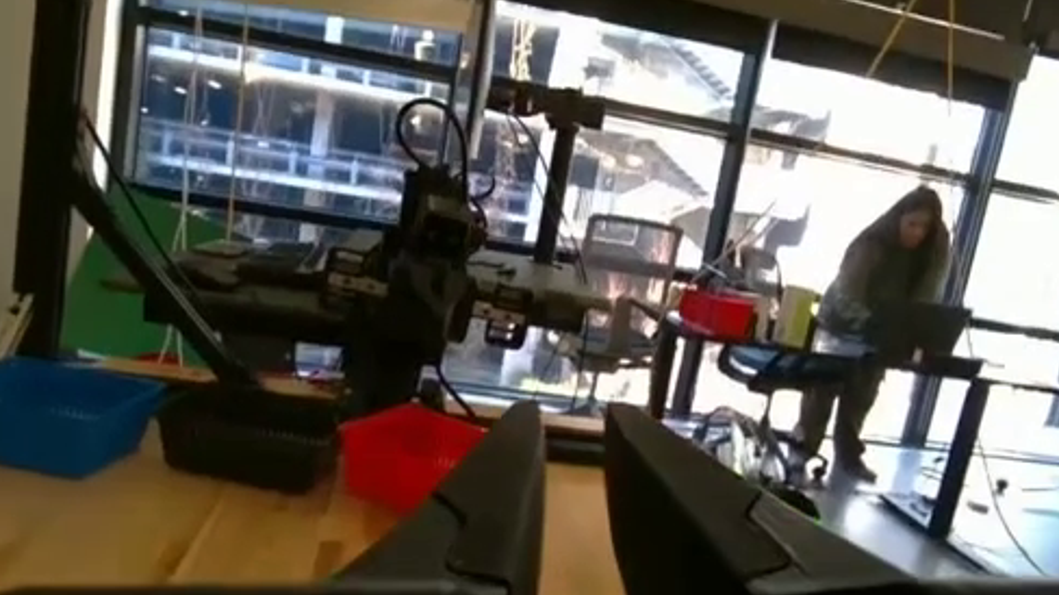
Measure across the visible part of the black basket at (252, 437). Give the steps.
Actual span ≈ 15.3 cm
Edges: (160, 423), (338, 450)
Span in pixels = √((338 - 160)² + (450 - 423)²) = 180 px
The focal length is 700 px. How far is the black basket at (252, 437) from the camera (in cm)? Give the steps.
Distance from the camera = focal length × actual span / span in pixels = 700 × 15.3 / 180 = 59.5 cm
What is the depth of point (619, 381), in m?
3.463
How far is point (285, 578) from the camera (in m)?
0.484
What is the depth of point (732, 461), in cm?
308.3
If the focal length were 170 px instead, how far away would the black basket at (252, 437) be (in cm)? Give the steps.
Distance from the camera = focal length × actual span / span in pixels = 170 × 15.3 / 180 = 14.4 cm
